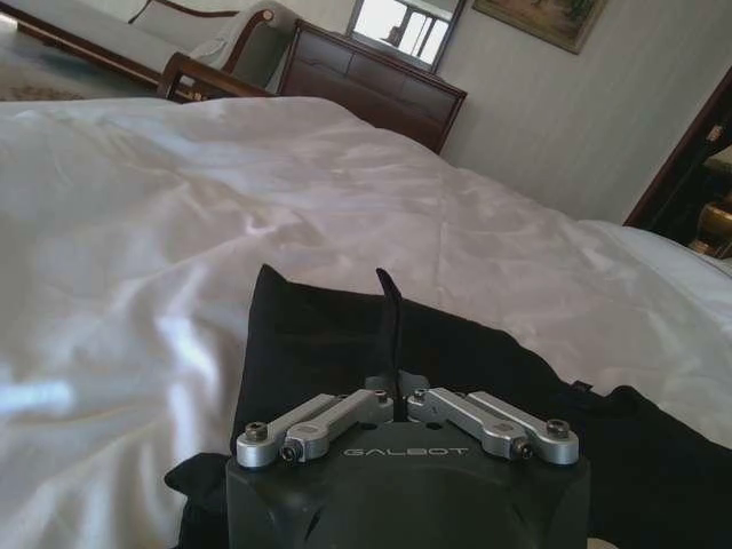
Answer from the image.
From this vantage point, how far off is point [658, 46]?
[1] 5.8ft [2] 9.6ft [3] 26.2ft [4] 15.9ft
[2] 9.6ft
Straight-line distance, point [701, 128] to point [658, 46]?
[1] 3.7ft [2] 2.0ft [3] 1.1ft
[2] 2.0ft
How far away from the viewer does point [438, 252] sit?
[1] 1.9ft [2] 1.1ft
[1] 1.9ft
0.44ft — is point [73, 295] closer than that to the camera?
[1] No [2] Yes
[1] No
How far from the camera would you say point [655, 161] is?
[1] 18.3ft [2] 10.5ft [3] 32.0ft
[2] 10.5ft
Point [714, 418] vs point [350, 31]: is the first one nearer the camera?
[1] No [2] Yes
[2] Yes
Can you estimate how far point [438, 252] is from point [714, 418]?
[1] 2.2ft [2] 1.2ft
[2] 1.2ft
How far away does point [701, 128] sit from the point where this was shot?
[1] 9.7ft [2] 20.3ft [3] 42.3ft [4] 4.7ft
[1] 9.7ft
